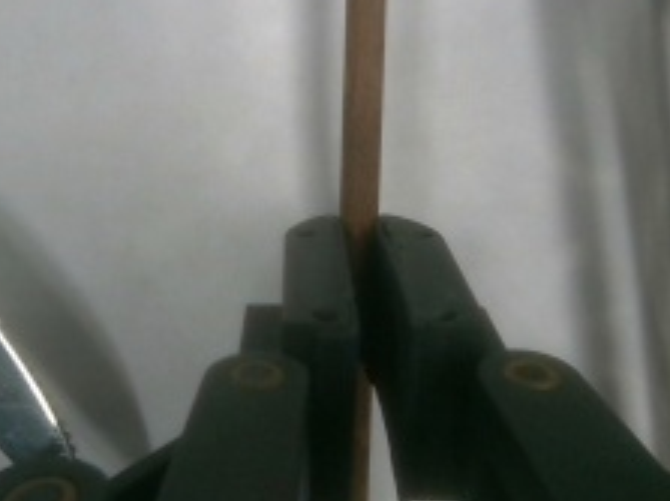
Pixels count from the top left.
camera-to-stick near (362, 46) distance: 109 millimetres
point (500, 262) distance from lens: 127 millimetres
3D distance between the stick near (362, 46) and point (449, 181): 30 millimetres
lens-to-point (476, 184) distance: 123 millimetres
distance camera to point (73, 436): 123 millimetres
